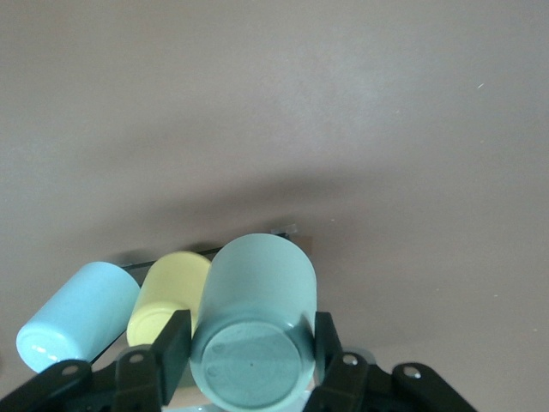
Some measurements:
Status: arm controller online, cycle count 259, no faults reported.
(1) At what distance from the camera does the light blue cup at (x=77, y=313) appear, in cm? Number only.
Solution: 27.2
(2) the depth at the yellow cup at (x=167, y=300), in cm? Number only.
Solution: 26.1
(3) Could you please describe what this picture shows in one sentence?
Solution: Three pastel cups, one light blue, one yellow and one pale blue-green, are near a black gripper above a plain grey surface.
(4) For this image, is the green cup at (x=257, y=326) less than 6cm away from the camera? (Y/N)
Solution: N
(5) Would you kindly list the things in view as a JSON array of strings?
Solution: ["light blue cup", "yellow cup", "pale blue-green cup", "black gripper fingers", "thin dark strip", "grey surface"]
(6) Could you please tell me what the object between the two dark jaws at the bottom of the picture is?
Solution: It is a pale blue-green cup.
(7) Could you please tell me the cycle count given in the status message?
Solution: 259 cycles
